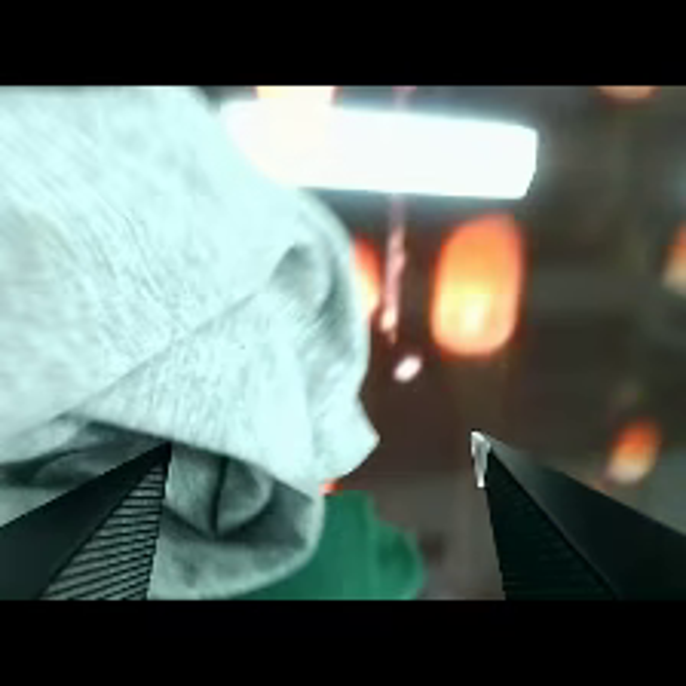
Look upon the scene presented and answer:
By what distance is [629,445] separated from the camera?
11.83 inches

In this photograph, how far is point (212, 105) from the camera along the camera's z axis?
0.729 ft

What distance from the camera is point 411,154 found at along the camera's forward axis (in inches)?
9.71

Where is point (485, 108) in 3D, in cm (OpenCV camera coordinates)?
(5.7, -8.5, 25.3)

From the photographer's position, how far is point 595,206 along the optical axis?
0.906 feet

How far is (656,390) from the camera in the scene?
0.985ft

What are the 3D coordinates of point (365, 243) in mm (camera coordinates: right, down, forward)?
(15, -37, 246)

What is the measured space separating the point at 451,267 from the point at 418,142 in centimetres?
4.5

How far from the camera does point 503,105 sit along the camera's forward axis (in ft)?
0.836

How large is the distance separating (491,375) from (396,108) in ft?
0.335

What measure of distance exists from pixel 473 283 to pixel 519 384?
4.5cm

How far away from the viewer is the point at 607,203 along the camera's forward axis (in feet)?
0.912

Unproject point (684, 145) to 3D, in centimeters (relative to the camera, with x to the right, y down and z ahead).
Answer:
(14.1, -8.1, 28.5)

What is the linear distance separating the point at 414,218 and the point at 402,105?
0.122 feet

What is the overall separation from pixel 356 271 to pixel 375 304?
1.4 centimetres

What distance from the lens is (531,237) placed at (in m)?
0.269

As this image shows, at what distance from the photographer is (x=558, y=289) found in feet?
0.909

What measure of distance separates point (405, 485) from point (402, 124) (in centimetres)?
12.8
